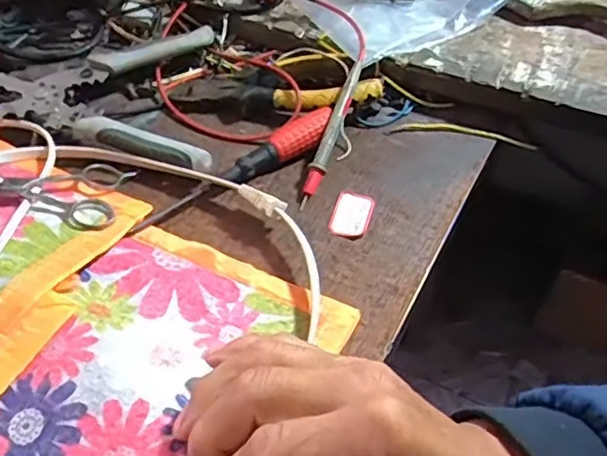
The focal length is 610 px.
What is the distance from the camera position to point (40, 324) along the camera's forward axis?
0.316m

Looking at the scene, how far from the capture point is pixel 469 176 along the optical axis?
42.8 cm

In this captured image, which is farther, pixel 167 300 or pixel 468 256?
pixel 468 256

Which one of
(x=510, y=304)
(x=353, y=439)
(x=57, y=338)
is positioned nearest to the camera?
(x=353, y=439)

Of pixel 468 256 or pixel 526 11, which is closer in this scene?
pixel 526 11

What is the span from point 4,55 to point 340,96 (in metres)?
0.280

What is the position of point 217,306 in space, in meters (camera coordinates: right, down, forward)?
(-0.049, 0.044, 0.348)

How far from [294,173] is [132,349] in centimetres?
17.1

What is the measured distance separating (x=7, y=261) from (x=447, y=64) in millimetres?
331

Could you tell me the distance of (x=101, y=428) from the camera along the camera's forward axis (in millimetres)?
287

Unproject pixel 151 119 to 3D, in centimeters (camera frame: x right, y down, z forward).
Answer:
(-11.7, -8.4, 46.2)

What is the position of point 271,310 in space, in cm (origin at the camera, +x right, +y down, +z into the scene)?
(-1.8, 4.7, 34.9)

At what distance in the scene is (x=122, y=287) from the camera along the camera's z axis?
35.4cm

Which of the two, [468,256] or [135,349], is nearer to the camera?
[135,349]

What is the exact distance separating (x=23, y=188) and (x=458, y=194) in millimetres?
284

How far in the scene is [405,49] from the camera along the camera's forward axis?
469mm

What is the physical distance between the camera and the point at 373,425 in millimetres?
227

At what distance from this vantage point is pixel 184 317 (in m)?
0.344

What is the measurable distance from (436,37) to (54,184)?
12.18 inches

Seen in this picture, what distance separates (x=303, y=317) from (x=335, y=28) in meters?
0.256

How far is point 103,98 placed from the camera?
1.545ft

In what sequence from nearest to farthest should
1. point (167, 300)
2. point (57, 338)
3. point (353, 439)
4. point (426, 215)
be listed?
point (353, 439) < point (57, 338) < point (167, 300) < point (426, 215)

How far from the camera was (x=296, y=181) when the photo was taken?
42.3cm
